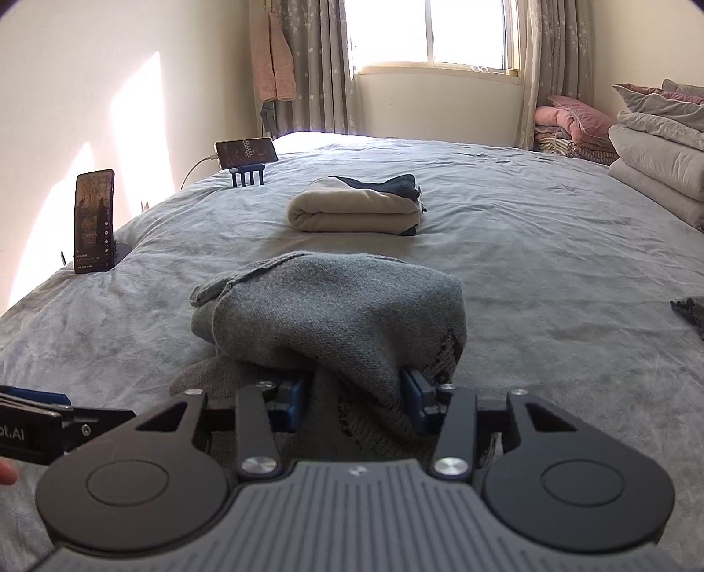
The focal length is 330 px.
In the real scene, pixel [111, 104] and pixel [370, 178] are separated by 120.7 centimetres, point to point.
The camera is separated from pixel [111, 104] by 92.2 centimetres.
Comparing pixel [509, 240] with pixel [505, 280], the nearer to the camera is pixel [505, 280].
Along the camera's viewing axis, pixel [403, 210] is 43.2 centimetres out.
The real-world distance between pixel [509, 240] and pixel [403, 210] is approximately 15.8 centimetres.
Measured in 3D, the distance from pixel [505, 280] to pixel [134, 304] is 42.1 centimetres.
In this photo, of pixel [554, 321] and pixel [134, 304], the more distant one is pixel [134, 304].
